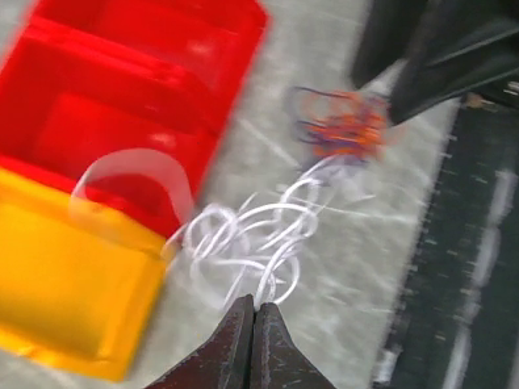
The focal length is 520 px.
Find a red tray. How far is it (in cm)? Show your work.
Pixel: (130, 55)
Edges: (23, 29), (229, 113)
Size in pixels = sqrt((229 - 23)^2 + (113 - 29)^2) = 222 px
Actual size: about 17.9 cm
Distance from the camera = focal length * actual size / size in pixels = 520 * 17.9 / 222 = 41.9 cm
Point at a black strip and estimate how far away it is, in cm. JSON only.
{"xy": [493, 143], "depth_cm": 51.4}
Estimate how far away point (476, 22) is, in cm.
25.5
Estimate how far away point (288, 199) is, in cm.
48.5
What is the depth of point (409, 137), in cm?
51.1
